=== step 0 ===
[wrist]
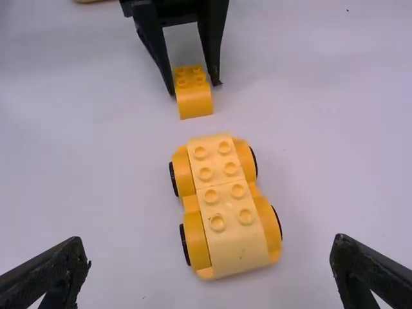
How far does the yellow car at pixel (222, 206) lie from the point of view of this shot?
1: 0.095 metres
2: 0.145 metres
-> 2
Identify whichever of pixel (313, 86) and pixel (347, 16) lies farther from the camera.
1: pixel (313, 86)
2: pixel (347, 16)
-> 2
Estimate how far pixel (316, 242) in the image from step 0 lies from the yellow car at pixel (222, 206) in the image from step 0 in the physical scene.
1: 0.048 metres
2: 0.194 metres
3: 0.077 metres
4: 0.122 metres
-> 3
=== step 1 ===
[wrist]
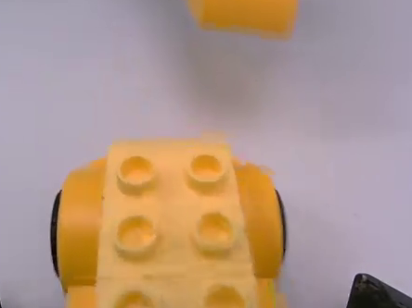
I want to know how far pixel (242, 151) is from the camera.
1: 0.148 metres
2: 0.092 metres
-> 1
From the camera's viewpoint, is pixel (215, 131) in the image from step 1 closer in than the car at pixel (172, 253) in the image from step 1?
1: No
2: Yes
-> 1
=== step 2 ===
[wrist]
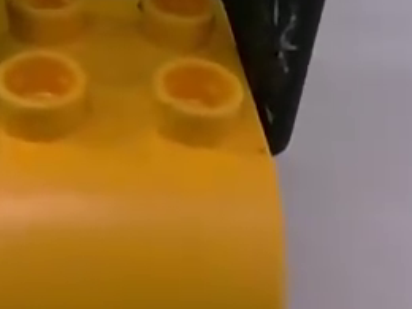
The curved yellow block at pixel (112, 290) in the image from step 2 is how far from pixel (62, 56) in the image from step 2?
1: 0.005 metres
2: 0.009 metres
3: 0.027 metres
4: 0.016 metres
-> 3
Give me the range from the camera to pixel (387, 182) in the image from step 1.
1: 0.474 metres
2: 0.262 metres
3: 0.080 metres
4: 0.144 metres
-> 4
